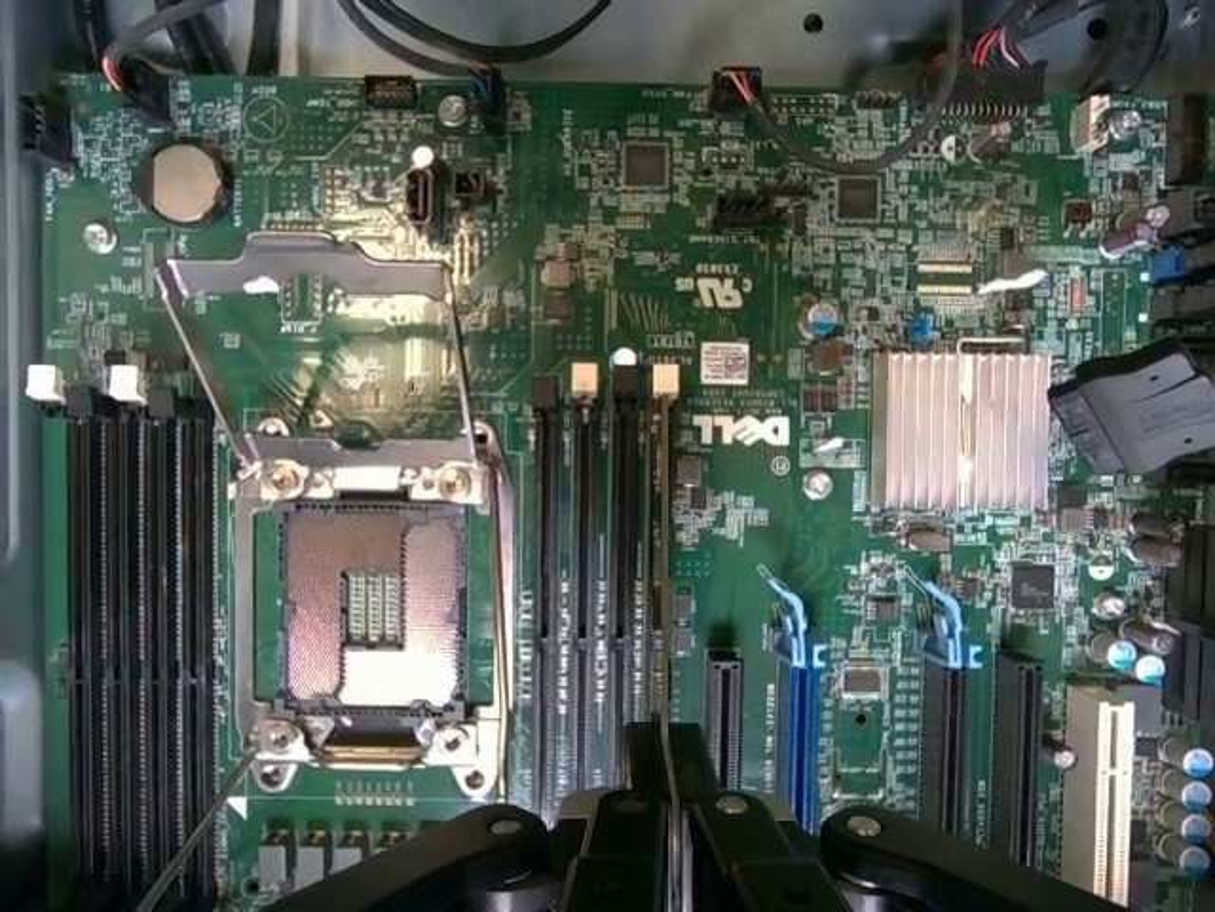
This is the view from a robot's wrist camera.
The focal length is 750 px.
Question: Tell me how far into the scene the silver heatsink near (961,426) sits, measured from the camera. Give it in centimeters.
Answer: 19.7

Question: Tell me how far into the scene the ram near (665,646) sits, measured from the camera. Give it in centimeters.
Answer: 20.2

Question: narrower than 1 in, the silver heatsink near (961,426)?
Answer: No

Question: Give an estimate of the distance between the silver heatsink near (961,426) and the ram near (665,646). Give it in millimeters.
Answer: 98

